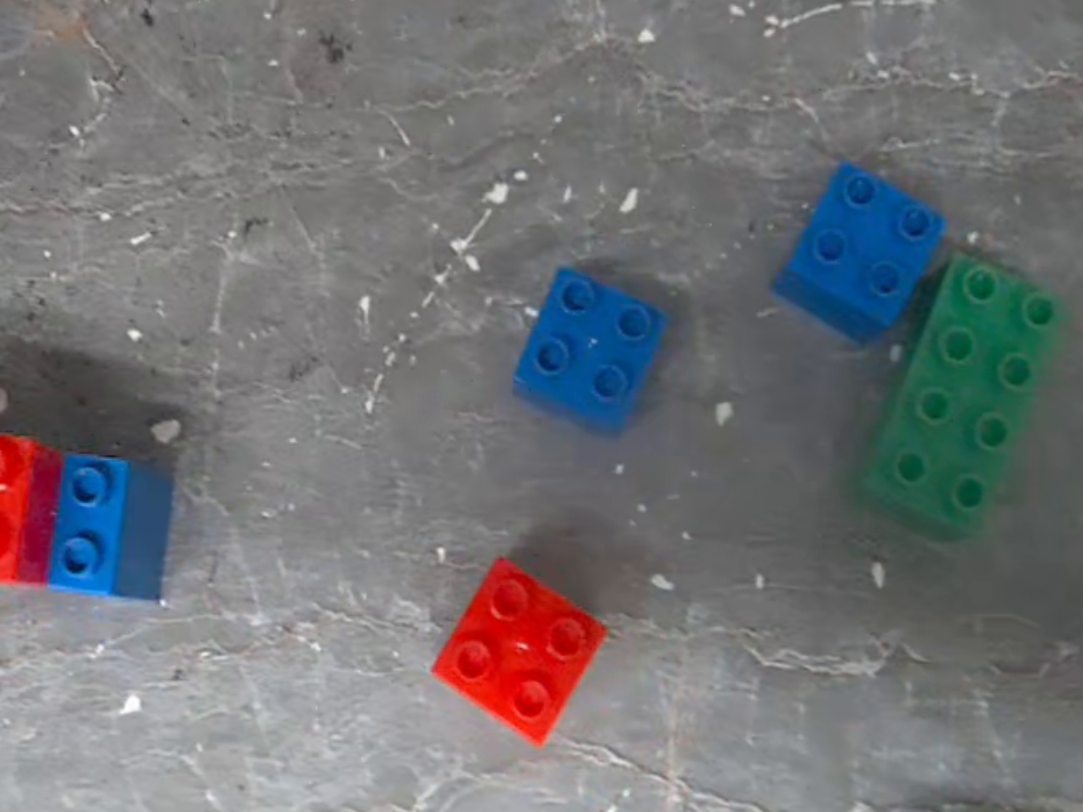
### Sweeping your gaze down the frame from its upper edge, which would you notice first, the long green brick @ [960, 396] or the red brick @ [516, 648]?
the long green brick

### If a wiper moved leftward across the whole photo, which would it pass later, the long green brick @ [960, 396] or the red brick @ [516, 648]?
the red brick

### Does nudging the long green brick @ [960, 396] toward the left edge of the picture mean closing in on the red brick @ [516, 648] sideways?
yes

